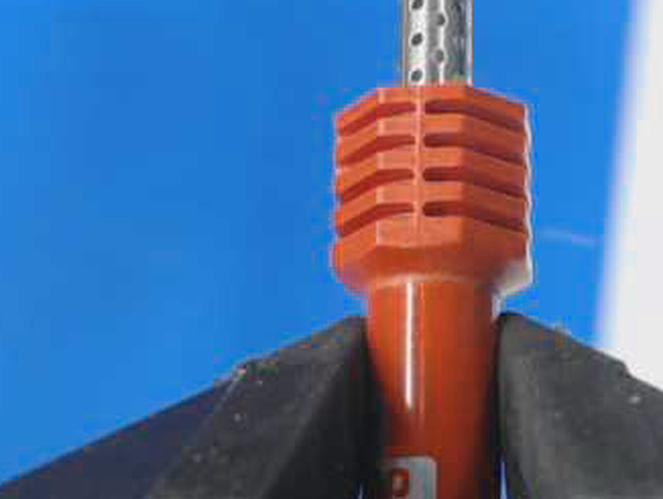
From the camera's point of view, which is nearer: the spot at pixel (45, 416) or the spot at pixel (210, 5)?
spot at pixel (45, 416)
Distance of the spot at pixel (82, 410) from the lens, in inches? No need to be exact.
13
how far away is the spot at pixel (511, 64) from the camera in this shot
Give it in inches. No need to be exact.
14
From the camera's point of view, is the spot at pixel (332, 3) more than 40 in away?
No
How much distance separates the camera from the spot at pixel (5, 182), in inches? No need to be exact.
14
